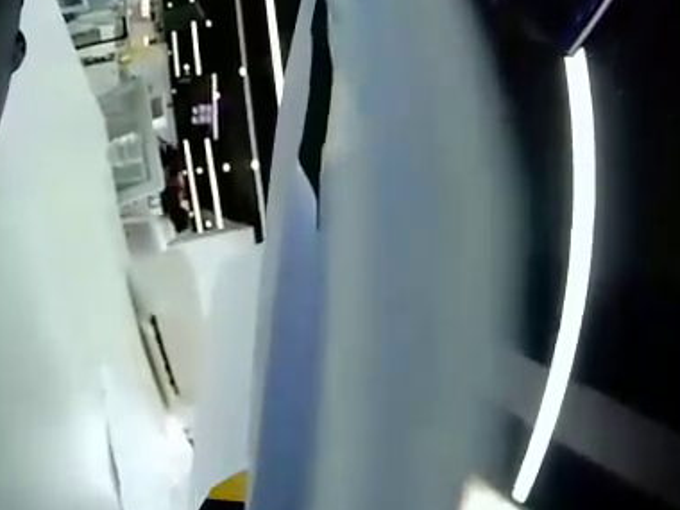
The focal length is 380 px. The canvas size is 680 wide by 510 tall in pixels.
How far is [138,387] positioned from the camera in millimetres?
429

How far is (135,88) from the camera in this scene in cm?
102.4

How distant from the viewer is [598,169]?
4.669ft

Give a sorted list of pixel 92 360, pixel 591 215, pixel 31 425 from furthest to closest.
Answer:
pixel 591 215 > pixel 92 360 > pixel 31 425

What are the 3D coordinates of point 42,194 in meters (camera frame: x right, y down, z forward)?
(-0.184, -0.044, 0.180)

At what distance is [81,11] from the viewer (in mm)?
1896

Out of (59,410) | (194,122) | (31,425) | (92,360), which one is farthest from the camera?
(194,122)

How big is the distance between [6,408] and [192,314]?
752 mm

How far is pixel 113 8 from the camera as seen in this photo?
2151 millimetres

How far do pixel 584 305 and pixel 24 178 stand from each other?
2061 mm

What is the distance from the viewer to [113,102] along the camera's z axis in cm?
98.4

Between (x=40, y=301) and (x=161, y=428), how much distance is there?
50.7 cm

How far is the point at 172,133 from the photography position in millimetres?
2905

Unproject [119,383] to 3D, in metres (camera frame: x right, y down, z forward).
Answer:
(-0.205, 0.118, 0.293)

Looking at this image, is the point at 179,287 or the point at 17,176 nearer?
the point at 17,176

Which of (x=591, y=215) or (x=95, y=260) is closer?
(x=95, y=260)

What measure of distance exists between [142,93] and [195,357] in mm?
832

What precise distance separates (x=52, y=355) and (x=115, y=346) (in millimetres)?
225

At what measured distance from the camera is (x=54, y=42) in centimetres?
23.5

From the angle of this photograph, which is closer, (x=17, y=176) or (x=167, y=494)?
(x=17, y=176)

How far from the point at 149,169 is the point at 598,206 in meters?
1.84

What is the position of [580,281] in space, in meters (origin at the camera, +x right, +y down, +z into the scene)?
(1.195, 0.102, 1.590)

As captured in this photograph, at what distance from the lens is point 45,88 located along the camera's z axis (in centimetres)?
20.4
